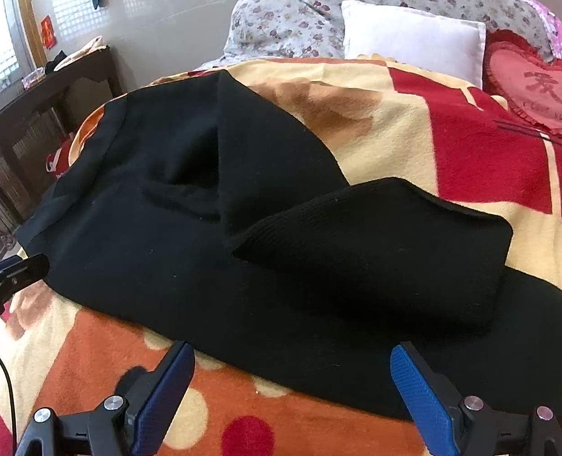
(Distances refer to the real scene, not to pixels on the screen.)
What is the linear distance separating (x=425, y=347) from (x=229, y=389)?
110 mm

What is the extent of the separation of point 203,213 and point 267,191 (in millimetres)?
81

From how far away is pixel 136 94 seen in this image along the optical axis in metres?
0.311

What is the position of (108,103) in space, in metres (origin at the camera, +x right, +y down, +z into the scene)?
(-0.250, -0.193, 0.326)

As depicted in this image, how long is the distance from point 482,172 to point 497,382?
0.165 metres

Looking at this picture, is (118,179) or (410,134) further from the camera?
(118,179)

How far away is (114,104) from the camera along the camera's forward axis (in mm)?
320

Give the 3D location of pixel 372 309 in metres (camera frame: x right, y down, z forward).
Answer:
(0.049, 0.043, 0.138)

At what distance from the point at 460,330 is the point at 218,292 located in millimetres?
145

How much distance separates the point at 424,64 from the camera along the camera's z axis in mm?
525

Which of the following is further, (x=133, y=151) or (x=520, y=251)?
(x=133, y=151)

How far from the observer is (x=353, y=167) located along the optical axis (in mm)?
207

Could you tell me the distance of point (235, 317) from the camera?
15.1cm

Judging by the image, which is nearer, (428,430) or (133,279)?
(428,430)

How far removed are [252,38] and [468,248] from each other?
3.045 ft

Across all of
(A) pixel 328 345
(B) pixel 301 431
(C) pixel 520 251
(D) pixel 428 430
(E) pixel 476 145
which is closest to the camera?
(D) pixel 428 430

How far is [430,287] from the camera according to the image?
0.416 ft

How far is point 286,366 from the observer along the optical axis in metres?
0.131

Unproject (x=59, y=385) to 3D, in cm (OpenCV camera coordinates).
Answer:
(-16.9, 10.8, 13.4)

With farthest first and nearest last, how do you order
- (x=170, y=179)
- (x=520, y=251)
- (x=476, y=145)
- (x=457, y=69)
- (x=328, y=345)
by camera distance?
1. (x=457, y=69)
2. (x=170, y=179)
3. (x=476, y=145)
4. (x=520, y=251)
5. (x=328, y=345)

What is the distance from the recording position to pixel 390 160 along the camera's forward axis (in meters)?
0.203

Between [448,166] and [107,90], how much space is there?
6.218 ft

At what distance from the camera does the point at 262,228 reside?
0.409 feet
